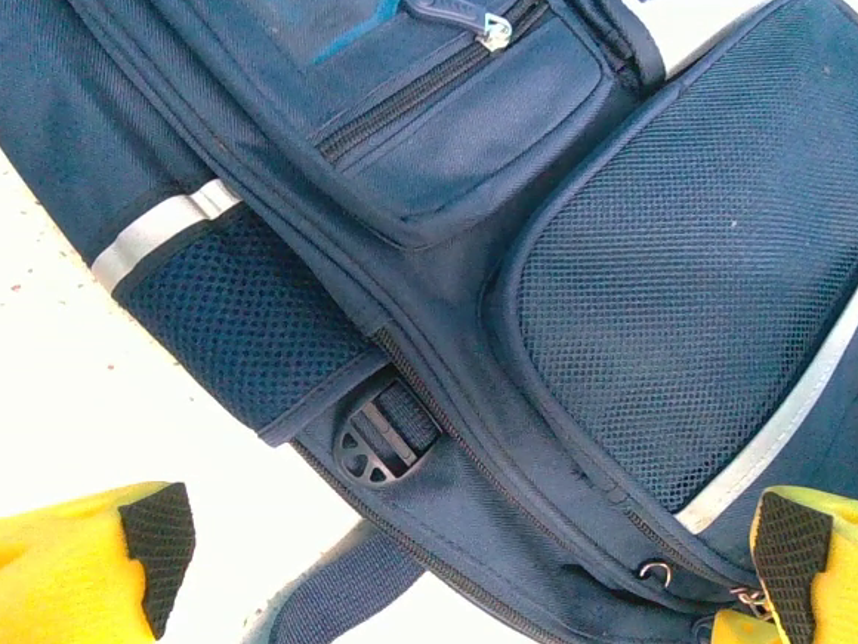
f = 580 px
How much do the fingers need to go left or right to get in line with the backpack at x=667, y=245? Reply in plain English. Estimate: 7.0 centimetres right.
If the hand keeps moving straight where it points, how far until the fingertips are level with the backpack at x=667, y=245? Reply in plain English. Around 12.5 centimetres to go.
